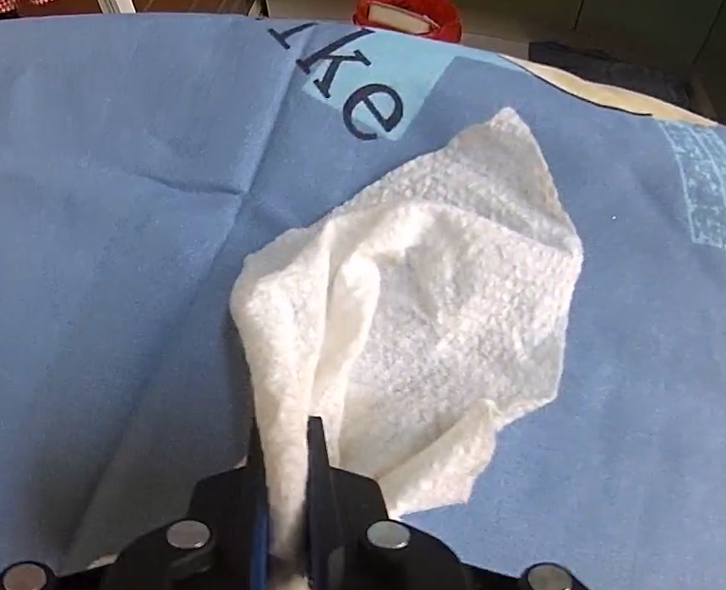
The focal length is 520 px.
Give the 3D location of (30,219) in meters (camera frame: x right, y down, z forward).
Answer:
(-0.121, -0.029, 0.162)

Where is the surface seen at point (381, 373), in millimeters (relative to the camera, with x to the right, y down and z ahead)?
(5, 21, 138)

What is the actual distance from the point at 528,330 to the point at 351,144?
8.1 cm

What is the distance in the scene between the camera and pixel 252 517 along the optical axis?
0.083 m

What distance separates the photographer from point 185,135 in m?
0.170

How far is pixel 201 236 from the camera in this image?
0.159m

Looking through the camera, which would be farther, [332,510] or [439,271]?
[439,271]

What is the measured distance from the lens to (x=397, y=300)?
142mm

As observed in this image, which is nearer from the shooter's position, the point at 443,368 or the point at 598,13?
the point at 443,368

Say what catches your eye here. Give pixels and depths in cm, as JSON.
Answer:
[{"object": "paper towel", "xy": [423, 292], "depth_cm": 14.2}]

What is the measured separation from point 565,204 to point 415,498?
0.323 feet

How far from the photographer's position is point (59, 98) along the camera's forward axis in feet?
0.587

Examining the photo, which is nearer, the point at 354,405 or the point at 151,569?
the point at 151,569

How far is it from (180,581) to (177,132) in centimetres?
15.1

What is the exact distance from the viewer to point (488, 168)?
0.153 metres

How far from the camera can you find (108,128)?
17.3 centimetres

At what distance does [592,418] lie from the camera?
135 mm

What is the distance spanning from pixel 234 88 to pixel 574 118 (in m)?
0.119
